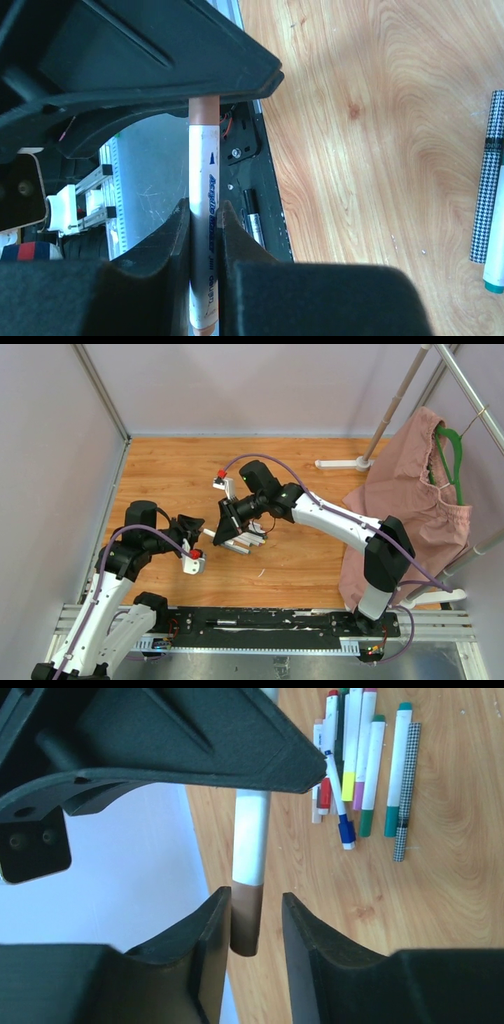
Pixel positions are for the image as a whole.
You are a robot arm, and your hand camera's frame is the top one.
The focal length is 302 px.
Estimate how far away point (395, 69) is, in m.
0.277
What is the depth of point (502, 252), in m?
0.213
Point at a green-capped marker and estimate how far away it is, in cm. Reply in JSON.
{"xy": [503, 210], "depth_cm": 21.4}
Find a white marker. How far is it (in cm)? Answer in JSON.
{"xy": [204, 161], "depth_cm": 12.3}
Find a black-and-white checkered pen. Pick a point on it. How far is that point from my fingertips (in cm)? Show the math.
Where the fingertips would meet: pixel (207, 205), depth ≈ 14.9 cm
Black-and-white checkered pen: pixel (490, 176), depth ≈ 21.9 cm
Ahead = object depth - fingertip depth = 21.9 - 14.9 = 7.0 cm
Right of the fingertips ≈ 20.5 cm
Down from the fingertips ≈ -1.2 cm
Total distance = sqrt(ahead^2 + right^2 + down^2) = sqrt(7.0^2 + 20.5^2 + (-1.2)^2) = 21.7 cm
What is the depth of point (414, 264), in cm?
26.2
